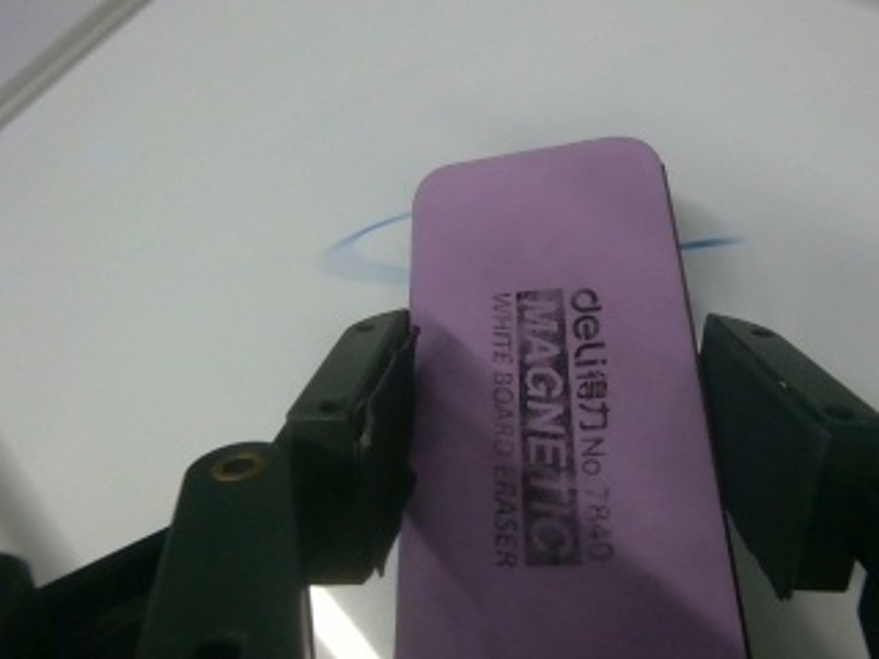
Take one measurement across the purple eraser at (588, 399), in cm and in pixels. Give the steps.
True size ~ 4.1 cm
Endpoints: (418, 399), (701, 399)
Size in pixels = 701 - 418 = 283 px
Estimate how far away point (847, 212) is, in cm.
13.1
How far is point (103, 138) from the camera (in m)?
0.200
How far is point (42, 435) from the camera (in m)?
0.156
